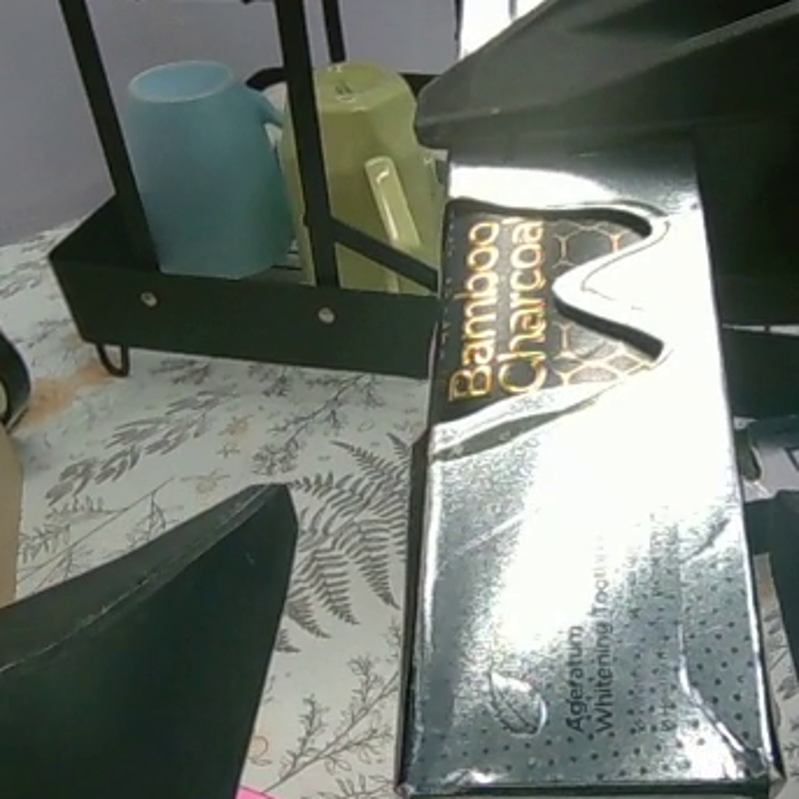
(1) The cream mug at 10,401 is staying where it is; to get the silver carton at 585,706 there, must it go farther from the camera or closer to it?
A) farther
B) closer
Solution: A) farther
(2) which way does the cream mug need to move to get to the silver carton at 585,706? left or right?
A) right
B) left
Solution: A) right
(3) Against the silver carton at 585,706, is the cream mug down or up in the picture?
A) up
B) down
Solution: A) up
